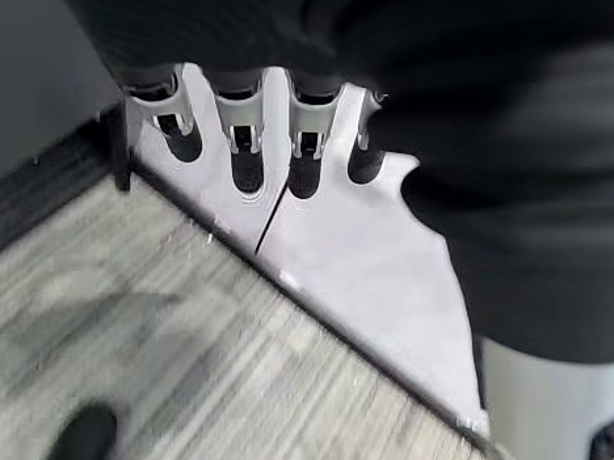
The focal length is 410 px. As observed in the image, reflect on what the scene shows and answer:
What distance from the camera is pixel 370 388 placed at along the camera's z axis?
2.114ft

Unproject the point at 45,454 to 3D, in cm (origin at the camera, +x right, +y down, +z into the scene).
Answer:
(-32.2, 27.6, 48.5)

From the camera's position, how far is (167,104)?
0.413 ft

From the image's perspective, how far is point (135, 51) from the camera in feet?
0.261

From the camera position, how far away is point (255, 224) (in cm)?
60.6

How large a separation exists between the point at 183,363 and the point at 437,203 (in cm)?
58.8

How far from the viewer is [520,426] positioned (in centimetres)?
7.8

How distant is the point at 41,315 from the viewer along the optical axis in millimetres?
559

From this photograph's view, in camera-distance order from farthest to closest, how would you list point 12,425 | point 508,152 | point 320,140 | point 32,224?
point 32,224
point 12,425
point 320,140
point 508,152

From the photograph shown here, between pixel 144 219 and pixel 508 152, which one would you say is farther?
pixel 144 219

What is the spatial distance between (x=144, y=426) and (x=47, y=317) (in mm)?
203

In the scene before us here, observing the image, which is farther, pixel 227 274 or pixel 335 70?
pixel 227 274

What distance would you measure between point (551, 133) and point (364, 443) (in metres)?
0.645

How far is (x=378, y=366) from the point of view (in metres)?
0.654

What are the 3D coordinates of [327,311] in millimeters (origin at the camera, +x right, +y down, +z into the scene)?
(31, 127, 637)

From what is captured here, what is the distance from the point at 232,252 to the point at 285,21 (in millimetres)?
634

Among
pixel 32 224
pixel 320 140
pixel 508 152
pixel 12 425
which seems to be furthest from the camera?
pixel 32 224

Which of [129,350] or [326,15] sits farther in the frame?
[129,350]

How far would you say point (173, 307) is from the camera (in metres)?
0.617

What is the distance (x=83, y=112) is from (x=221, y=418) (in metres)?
0.424

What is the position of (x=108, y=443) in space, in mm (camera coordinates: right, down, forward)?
(-250, 269, 499)

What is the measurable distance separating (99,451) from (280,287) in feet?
1.085

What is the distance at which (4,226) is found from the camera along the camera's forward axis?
59.8 centimetres
